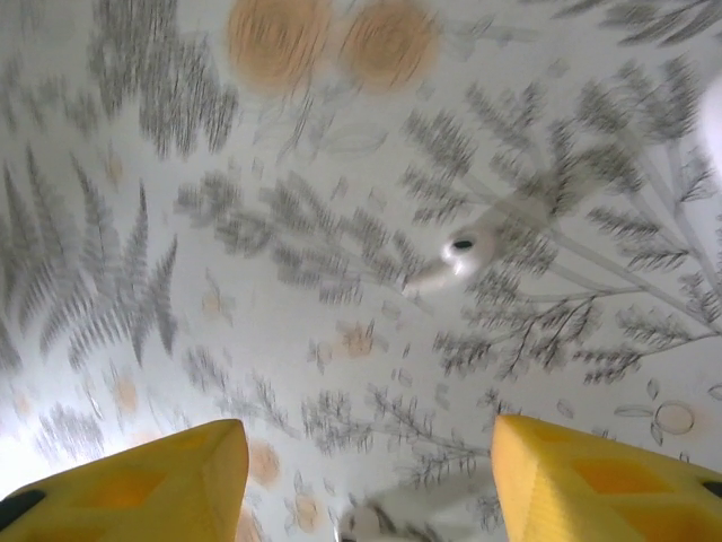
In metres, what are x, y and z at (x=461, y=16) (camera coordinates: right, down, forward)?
(0.029, -0.075, 0.129)

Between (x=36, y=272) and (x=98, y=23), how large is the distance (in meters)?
0.121

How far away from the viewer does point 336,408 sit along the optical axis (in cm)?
16.1

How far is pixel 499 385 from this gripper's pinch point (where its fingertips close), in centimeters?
6.1

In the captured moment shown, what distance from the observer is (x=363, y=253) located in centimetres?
15.0

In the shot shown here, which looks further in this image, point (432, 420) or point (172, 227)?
point (172, 227)

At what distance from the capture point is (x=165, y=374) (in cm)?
19.1

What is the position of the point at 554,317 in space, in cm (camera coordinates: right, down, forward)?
(5.6, 1.4, 13.0)

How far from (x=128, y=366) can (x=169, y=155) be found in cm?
9.7

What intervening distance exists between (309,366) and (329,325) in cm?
1.8

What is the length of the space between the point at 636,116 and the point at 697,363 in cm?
6.8

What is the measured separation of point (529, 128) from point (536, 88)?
0.011 m

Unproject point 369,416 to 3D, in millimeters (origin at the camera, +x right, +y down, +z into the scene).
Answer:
(2, 52, 157)

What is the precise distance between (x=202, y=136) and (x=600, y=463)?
163mm

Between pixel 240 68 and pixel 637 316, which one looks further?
pixel 240 68

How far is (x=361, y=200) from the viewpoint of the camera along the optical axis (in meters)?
0.148

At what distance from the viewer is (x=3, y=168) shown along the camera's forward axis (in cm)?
21.4

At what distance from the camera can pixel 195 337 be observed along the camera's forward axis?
0.596 feet

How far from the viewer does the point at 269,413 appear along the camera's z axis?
173 millimetres

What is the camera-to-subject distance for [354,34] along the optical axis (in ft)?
0.465

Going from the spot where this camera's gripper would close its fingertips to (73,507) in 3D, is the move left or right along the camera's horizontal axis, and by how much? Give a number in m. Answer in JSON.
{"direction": "left", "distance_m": 0.041}

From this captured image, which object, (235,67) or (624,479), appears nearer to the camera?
(624,479)

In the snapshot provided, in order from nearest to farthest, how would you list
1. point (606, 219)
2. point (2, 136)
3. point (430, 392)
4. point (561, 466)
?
point (561, 466), point (606, 219), point (430, 392), point (2, 136)

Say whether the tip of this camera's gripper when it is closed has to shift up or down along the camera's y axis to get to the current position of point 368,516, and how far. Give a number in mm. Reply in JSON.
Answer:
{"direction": "down", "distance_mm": 55}

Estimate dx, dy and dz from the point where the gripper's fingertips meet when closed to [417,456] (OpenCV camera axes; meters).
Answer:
(0.017, 0.029, 0.058)

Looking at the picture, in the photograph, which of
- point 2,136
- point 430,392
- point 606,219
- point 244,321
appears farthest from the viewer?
point 2,136

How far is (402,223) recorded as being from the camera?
14.4 centimetres
